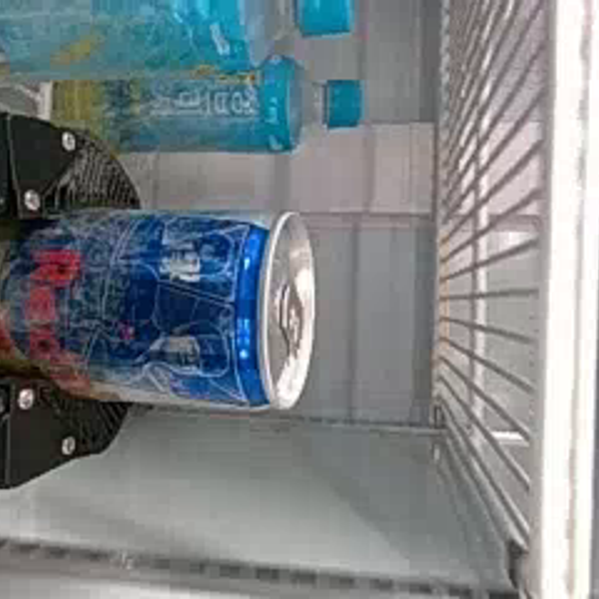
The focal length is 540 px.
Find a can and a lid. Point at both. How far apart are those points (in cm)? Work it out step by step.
Can: pixel (138, 305), depth ≈ 12.7 cm
Lid: pixel (285, 288), depth ≈ 13.9 cm
Gap across the image ≈ 3.4 cm
Depth gap = 13.9 − 12.7 = 1.2 cm
Distance = √(gap across the image² + depth gap²) = √(3.4² + 1.2²) = 3.6 cm
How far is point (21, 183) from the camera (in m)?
0.130
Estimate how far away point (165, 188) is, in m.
0.522
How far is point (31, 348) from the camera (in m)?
0.136
